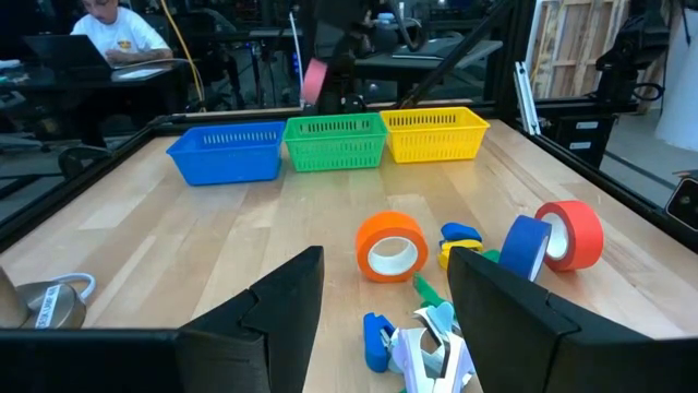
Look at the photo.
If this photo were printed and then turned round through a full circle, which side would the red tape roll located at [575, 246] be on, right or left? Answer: right
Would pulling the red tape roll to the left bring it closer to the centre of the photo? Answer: yes
